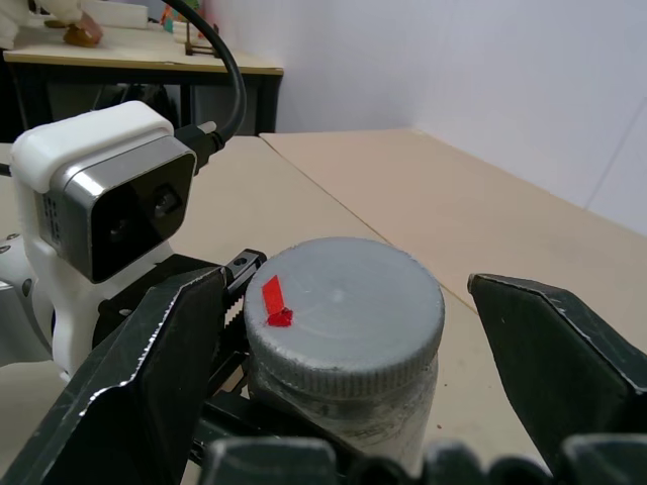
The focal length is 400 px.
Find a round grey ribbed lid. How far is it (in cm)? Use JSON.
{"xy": [365, 330], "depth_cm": 8.8}
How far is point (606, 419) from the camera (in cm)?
6.1
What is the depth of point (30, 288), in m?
0.16
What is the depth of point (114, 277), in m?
0.14
